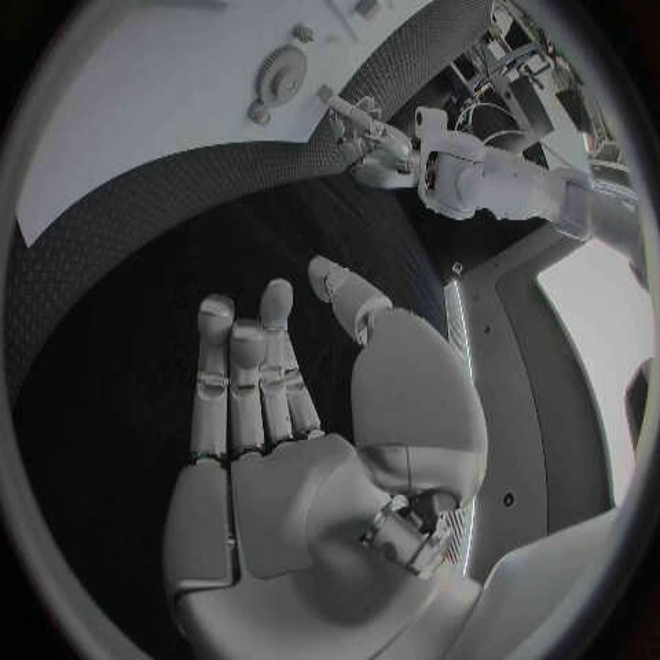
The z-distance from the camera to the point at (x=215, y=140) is 137 mm.
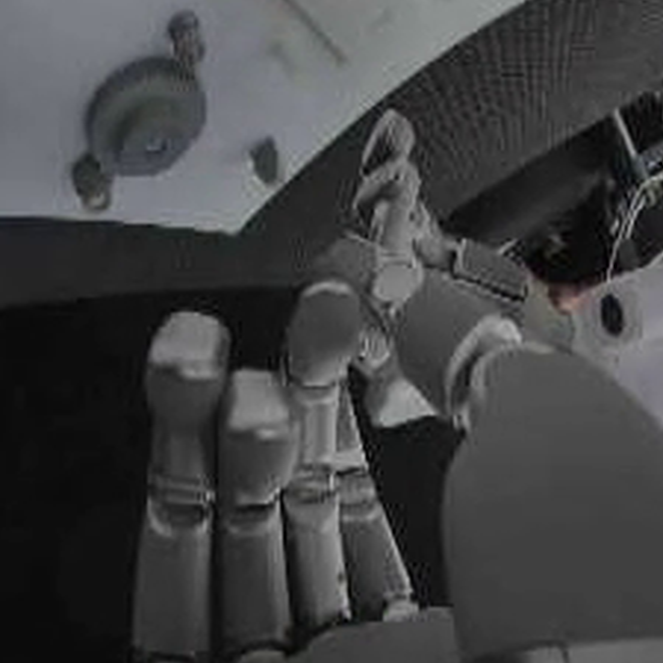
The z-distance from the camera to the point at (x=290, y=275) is 565 mm.
